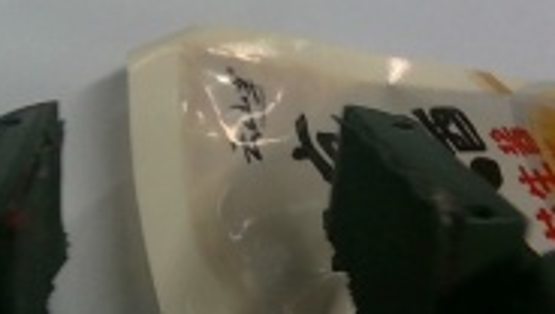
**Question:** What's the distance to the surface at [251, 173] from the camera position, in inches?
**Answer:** about 4.6 inches

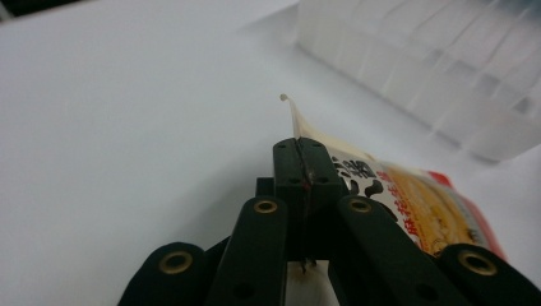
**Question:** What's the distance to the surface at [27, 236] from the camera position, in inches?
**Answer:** about 5.9 inches

